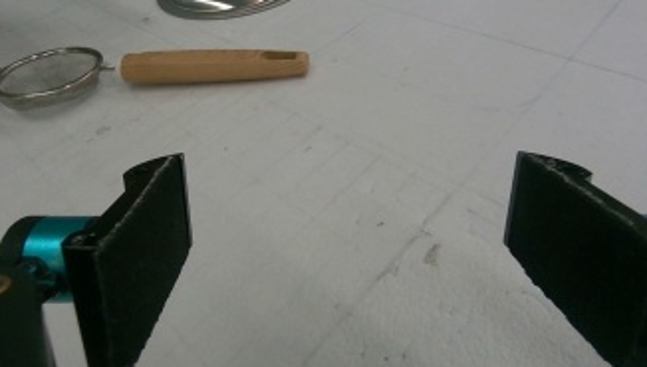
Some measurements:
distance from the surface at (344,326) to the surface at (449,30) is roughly 218 mm
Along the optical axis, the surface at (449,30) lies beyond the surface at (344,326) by 133 mm.
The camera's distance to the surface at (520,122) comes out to 222 mm.
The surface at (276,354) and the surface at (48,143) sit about 193 mm from each other.
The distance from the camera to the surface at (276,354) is 152 mm.
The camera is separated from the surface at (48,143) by 247 mm.
